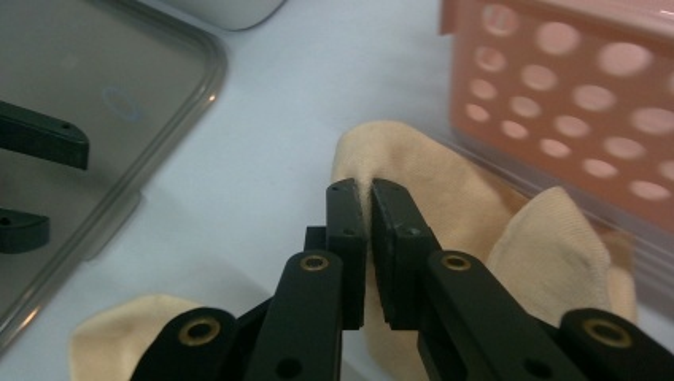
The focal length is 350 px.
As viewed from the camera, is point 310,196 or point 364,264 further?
point 310,196

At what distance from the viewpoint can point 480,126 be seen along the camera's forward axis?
0.462 ft

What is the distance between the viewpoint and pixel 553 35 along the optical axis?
0.086 metres

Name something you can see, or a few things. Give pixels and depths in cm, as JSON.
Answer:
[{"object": "beige cotton sock", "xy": [444, 215], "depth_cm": 13.2}]

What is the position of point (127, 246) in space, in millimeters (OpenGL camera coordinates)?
(-105, -28, -173)

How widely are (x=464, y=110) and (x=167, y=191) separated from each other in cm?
15.0

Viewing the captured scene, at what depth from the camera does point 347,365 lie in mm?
125

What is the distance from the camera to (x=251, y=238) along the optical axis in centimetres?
16.1

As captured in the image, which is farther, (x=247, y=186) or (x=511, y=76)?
(x=247, y=186)

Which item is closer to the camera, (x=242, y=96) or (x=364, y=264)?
(x=364, y=264)

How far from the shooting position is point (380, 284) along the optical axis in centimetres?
9.0

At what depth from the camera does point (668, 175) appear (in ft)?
0.331

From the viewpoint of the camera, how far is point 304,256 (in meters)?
0.074

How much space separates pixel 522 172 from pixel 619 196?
33 mm

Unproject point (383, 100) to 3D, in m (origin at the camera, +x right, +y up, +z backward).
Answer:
(0.024, 0.045, -0.172)

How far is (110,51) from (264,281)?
196mm

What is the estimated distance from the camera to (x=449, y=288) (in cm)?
6.5

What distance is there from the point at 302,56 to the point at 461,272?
16.2 centimetres
